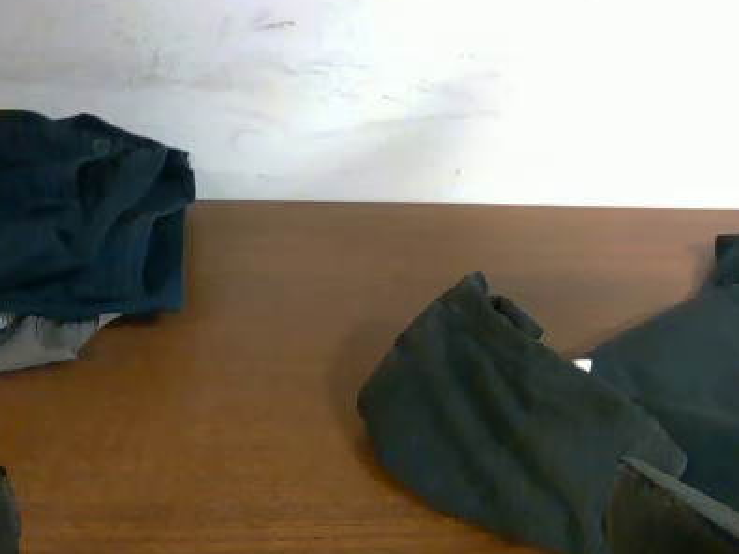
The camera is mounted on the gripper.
1. Distance the end effector must still advance to draw level with the cloth at (55, 188) in cm? Leave out the unit.
36.6
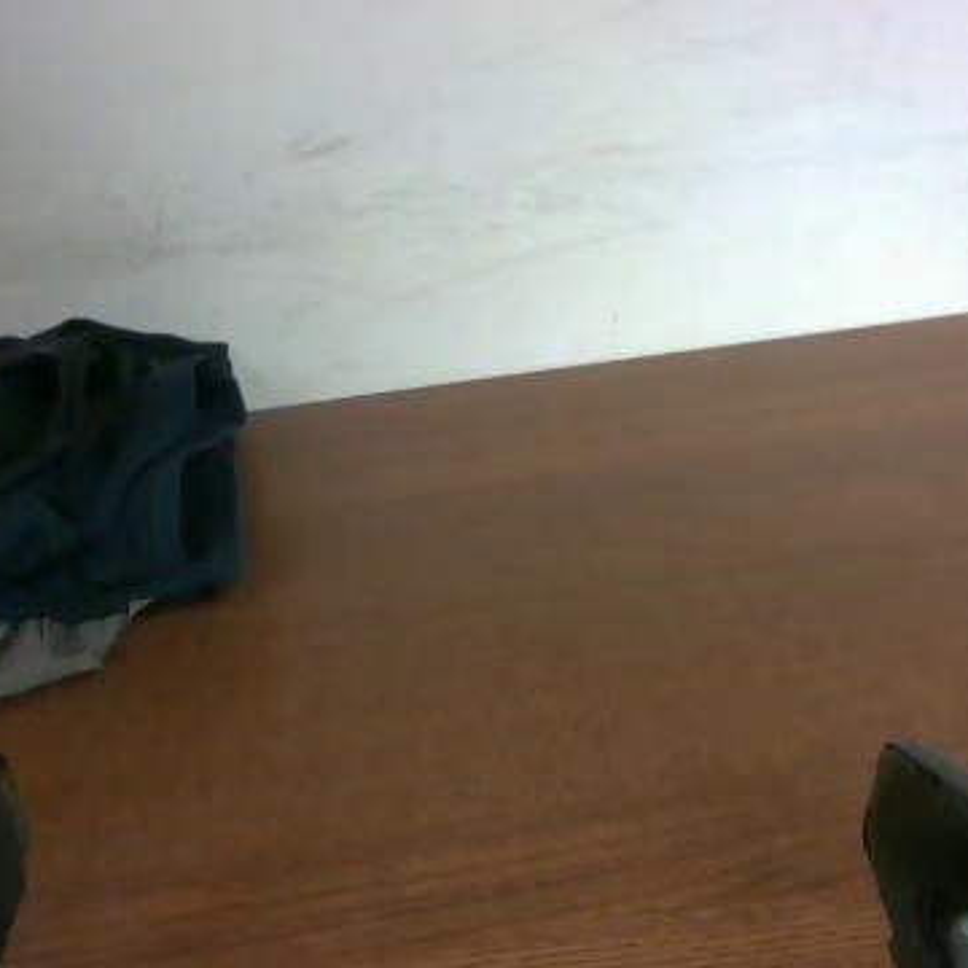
2. Distance the end effector must still advance to draw level with the cloth at (14, 469) in cm? Leave out the unit.
28.5
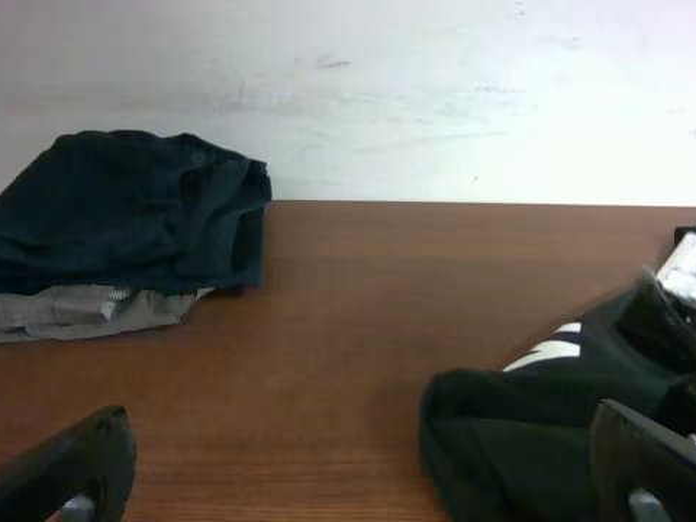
3. Distance the end effector must still advance to draw level with the cloth at (100, 222) in cm? Leave out the unit.
30.8
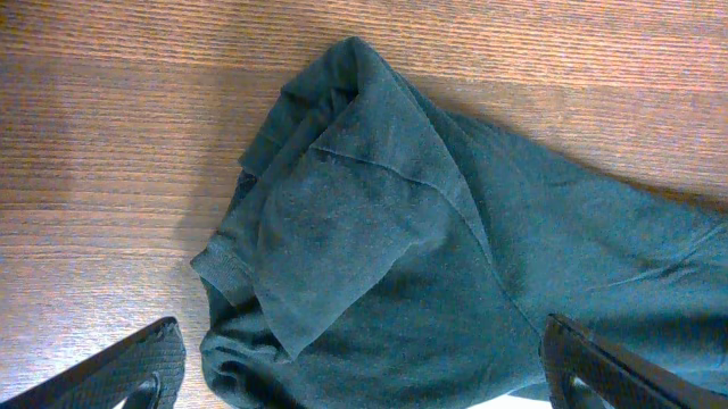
4. Distance the end effector must still advance to draw level with the garment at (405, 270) in cm? Leave out the unit.
11.2
